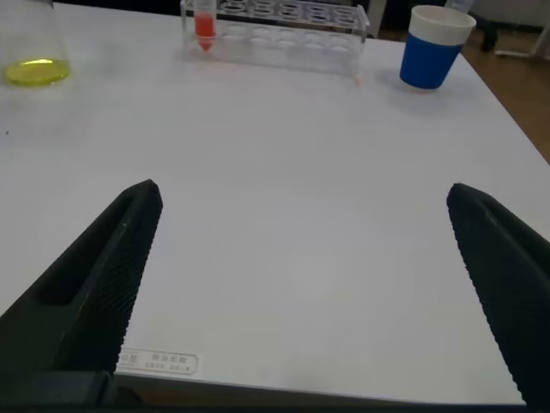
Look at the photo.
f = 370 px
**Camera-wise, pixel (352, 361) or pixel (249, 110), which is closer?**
pixel (352, 361)

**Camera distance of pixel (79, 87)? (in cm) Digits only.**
43.3

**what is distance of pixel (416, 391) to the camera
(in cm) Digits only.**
21.4

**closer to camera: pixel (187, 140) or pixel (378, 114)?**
pixel (187, 140)

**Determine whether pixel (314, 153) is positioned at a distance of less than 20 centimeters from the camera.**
nope

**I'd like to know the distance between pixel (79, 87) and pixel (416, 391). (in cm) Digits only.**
45.2

